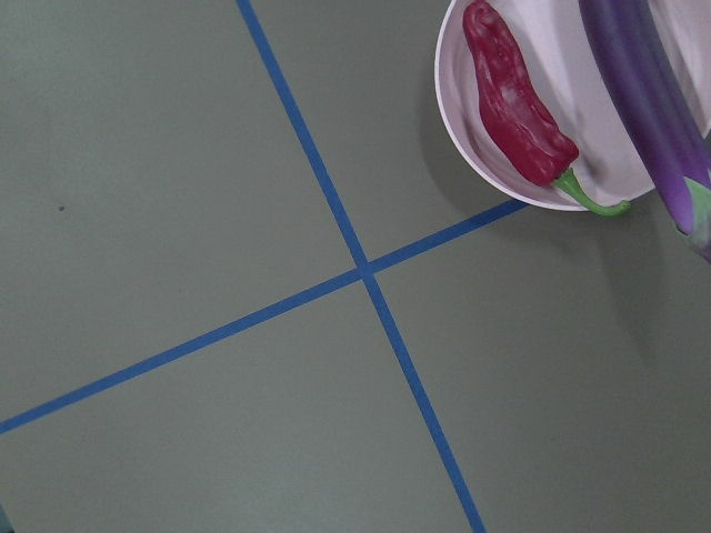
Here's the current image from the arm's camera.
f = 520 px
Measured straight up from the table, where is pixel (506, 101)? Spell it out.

four centimetres

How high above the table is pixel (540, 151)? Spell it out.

four centimetres

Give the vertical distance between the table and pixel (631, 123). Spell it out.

four centimetres

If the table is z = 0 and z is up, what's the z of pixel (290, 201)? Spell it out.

zero centimetres

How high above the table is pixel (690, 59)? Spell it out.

two centimetres

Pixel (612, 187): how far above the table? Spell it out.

two centimetres

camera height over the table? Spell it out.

forty-two centimetres

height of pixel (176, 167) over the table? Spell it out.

zero centimetres

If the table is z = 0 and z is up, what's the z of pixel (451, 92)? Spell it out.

two centimetres

